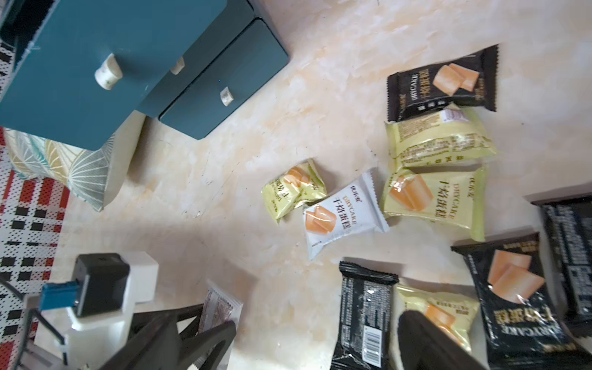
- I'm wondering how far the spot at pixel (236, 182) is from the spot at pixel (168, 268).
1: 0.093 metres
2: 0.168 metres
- 2
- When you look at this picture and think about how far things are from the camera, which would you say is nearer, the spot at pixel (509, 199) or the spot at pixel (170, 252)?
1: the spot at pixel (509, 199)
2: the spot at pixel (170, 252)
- 1
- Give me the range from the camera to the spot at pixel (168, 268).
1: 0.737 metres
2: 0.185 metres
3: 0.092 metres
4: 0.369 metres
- 4
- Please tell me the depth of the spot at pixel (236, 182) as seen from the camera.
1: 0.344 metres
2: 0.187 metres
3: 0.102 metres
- 1
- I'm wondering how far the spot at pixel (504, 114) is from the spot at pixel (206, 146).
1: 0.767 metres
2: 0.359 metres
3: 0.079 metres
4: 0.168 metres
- 2
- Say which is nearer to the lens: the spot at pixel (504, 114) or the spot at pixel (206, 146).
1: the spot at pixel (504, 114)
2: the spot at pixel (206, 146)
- 1
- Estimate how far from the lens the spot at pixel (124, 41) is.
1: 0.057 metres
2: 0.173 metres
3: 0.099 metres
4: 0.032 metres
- 2
